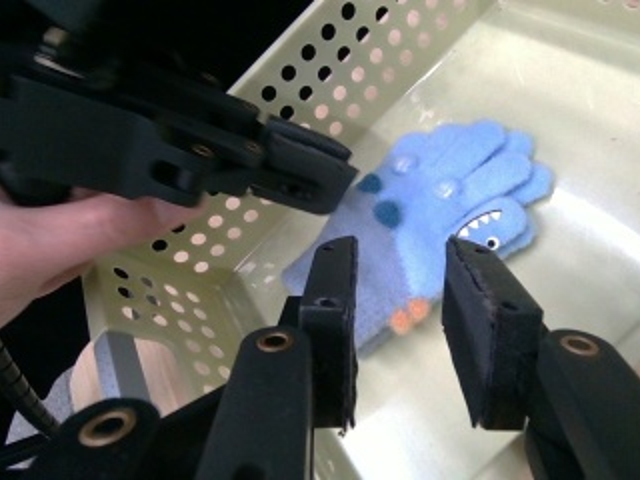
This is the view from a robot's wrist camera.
Q: What's the depth of the surface at (61, 235) in this frame? (in cm) Format: JSON
A: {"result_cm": 14.8}
Q: So how far away from us is the surface at (195, 177) in this picture? (in cm) Format: JSON
A: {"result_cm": 14.1}
Q: Can you tell me whether the surface at (545, 197) or the surface at (165, 171) is closer to the camera? Format: JSON
A: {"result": "surface at (165, 171)"}
Q: Is the surface at (71, 45) nearer than 8cm to the camera or not? Format: JSON
A: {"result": false}
